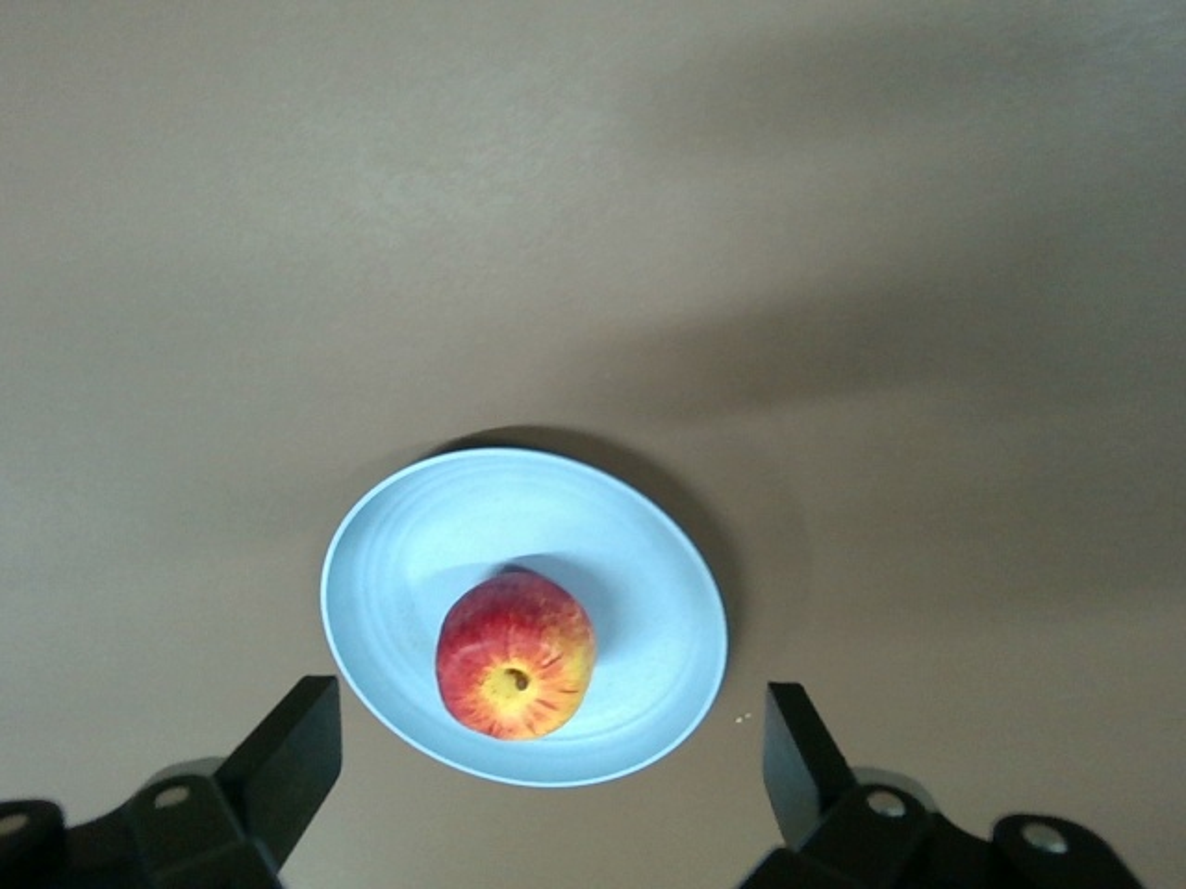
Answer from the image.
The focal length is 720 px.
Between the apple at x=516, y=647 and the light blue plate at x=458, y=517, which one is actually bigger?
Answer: The light blue plate.
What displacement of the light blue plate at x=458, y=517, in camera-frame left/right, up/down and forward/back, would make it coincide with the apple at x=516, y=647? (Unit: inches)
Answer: 1.3 inches right; 2.0 inches down; 1.9 inches back.
